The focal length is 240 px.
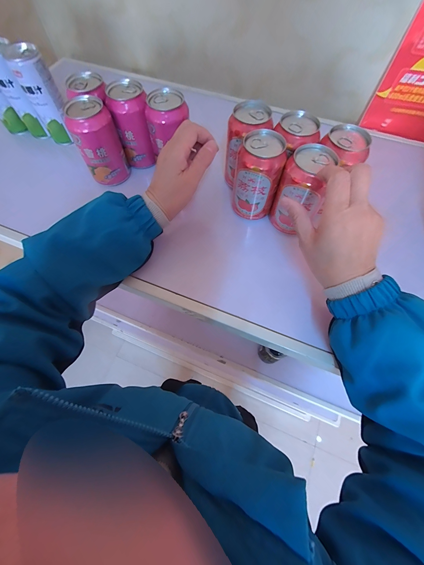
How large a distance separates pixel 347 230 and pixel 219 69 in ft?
1.765

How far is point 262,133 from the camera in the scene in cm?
30.7

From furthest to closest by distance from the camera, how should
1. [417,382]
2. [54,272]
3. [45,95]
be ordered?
[45,95] → [54,272] → [417,382]

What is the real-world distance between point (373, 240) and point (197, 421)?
0.258 metres

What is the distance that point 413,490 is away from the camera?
0.199 metres

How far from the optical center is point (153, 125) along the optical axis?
35.5cm

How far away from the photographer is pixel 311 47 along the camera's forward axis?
1.498 feet

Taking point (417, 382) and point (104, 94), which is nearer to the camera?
point (417, 382)

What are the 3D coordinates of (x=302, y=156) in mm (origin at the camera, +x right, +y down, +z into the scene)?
(113, -156, 296)

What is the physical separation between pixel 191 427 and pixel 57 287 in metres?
0.217

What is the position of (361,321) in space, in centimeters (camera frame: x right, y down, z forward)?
(14.9, 3.9, 23.9)

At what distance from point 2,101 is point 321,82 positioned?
2.007ft

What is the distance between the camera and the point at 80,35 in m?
0.603

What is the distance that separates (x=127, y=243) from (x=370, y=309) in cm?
27.9

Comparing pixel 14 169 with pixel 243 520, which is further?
pixel 14 169

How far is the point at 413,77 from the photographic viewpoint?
429mm

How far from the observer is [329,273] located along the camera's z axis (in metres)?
0.253

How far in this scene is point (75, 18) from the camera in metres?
0.573

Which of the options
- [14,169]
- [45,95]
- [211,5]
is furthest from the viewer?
[14,169]

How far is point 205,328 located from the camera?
78.3 cm

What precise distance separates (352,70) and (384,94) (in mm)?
77

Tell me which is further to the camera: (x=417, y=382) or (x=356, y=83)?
(x=356, y=83)

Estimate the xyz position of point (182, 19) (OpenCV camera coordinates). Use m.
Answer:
(-0.060, -0.543, 0.494)
